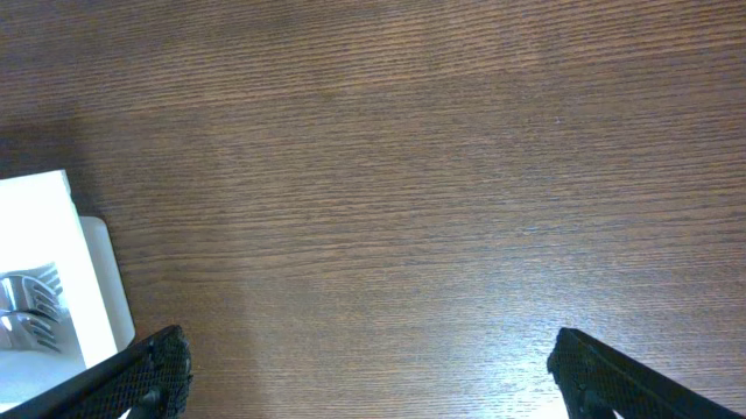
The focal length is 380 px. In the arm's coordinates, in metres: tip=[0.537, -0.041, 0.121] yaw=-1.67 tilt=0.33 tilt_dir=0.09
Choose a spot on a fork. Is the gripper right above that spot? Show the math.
Fork: at (27, 333)
Where the gripper would land: (384, 245)
Gap right in the picture ≈ -0.221 m
Gap up in the picture ≈ -0.059 m
Picture right, in the arm's axes = (cos(yaw), sin(yaw)) = (cos(-1.67), sin(-1.67)) = (-0.099, -0.995)
Picture up, in the arm's axes = (-sin(yaw), cos(yaw)) = (0.995, -0.099)
Move = gap right * picture right + gap up * picture up = -0.221 * (-0.099, -0.995) + (-0.059) * (0.995, -0.099) = (-0.037, 0.226) m
Goal = tip + move = (0.537, -0.041) + (-0.037, 0.226) = (0.500, 0.185) m
Length of the move = sqrt((-0.037)^2 + 0.226^2) = 0.229 m
Lined up (within 0.02 m)? 0.229 >= 0.02, so no
